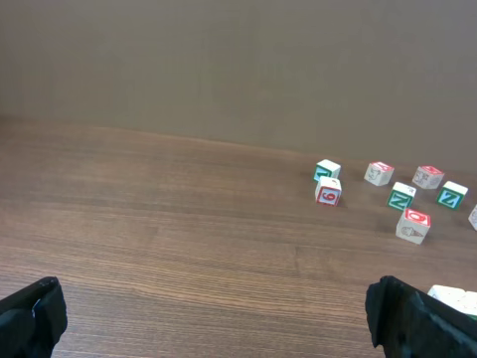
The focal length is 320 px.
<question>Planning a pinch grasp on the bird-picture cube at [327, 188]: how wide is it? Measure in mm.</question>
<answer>It's about 35 millimeters across.</answer>
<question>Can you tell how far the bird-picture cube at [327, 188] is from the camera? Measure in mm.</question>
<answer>The camera is 461 millimeters from the bird-picture cube at [327, 188].</answer>
